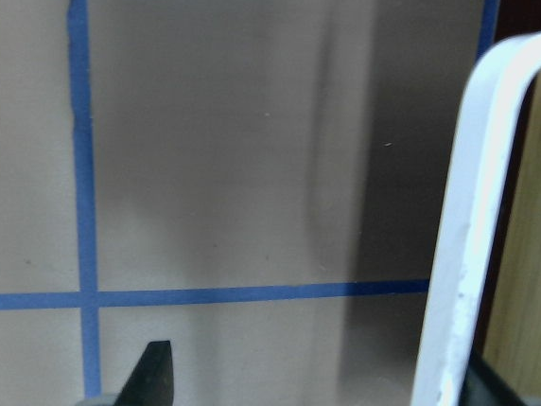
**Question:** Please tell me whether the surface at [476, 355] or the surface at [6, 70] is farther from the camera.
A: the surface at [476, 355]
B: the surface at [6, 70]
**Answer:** B: the surface at [6, 70]

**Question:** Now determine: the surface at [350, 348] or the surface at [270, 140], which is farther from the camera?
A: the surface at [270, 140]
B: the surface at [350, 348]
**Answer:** B: the surface at [350, 348]

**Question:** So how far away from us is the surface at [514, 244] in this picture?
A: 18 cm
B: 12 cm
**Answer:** A: 18 cm

